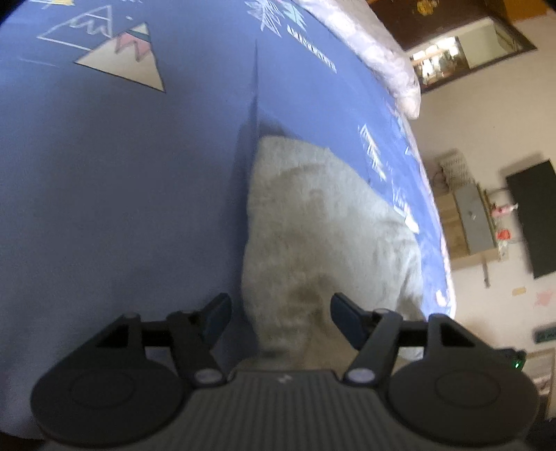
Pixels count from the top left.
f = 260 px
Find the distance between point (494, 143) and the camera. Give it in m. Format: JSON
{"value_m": 1.324}
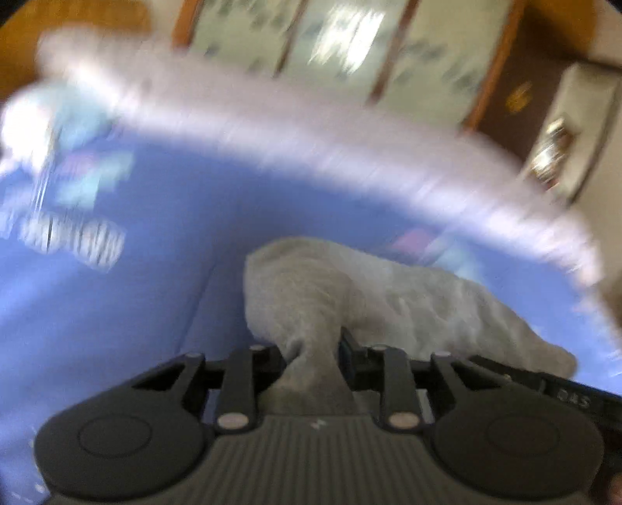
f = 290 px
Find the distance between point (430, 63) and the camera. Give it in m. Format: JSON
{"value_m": 1.387}
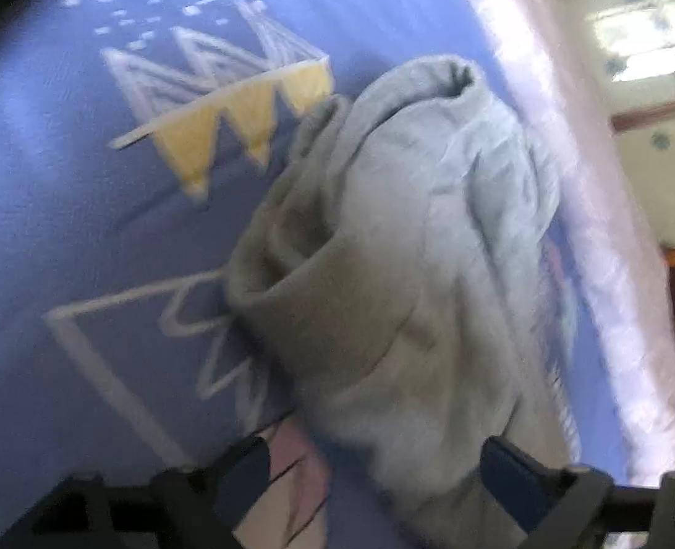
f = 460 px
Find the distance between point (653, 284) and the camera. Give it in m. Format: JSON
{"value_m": 0.992}
